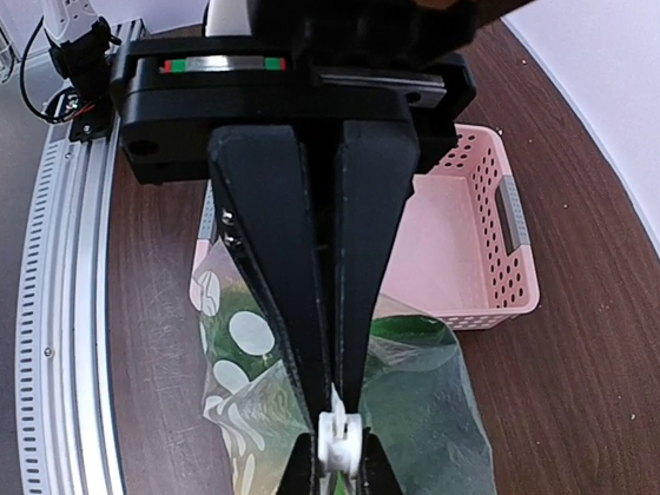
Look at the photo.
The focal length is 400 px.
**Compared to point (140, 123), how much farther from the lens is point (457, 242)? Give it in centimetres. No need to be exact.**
35

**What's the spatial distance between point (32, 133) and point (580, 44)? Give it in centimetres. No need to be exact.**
91

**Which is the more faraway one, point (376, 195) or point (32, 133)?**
point (32, 133)

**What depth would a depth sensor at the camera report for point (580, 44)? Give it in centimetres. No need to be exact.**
52

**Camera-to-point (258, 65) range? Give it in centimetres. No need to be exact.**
9

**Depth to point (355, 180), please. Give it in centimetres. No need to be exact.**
9

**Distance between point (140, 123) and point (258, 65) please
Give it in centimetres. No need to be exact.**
3

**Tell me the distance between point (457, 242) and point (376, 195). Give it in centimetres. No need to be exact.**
36

